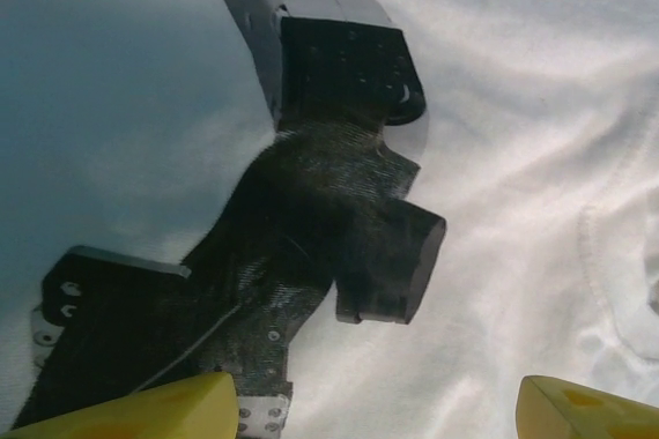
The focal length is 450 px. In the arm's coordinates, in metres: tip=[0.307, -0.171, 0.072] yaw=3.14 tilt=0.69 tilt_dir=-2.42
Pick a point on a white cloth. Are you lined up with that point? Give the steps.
White cloth: at (579, 74)
Spot straight below the gripper: (312, 356)
Offset right in the image ≈ 0.098 m
Offset up in the image ≈ 0.088 m
Image right, in the arm's axes = (cos(yaw), sin(yaw)) = (cos(3.14), sin(3.14)) = (-1.000, 0.002)
Image up, in the arm's axes = (-sin(yaw), cos(yaw)) = (-0.002, -1.000)
Move = offset right · image right + offset up · image up = 0.098 · (-1.000, 0.002) + 0.088 · (-0.002, -1.000) = (-0.098, -0.088) m
Goal = tip + move = (0.307, -0.171) + (-0.098, -0.088) = (0.209, -0.259) m
Length of the move = √((-0.098)² + (-0.088)²) = 0.132 m
Lined up (within 0.02 m)? 0.132 ≥ 0.02, so no
